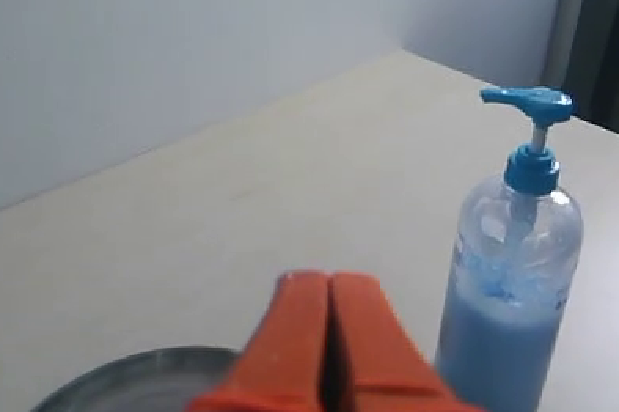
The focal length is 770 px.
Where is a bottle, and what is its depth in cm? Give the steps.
Pixel: (520, 233)
Endpoints: (456, 244), (575, 265)
Apparent size = √((575 − 456)² + (265 − 244)²) = 121 px
Real size ≈ 8.2 cm
Depth = focal length × real size / apparent size = 770 × 8.2 / 121 = 52.2 cm
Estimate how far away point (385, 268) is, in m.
0.744
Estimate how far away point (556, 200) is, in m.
0.535
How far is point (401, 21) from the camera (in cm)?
119.7
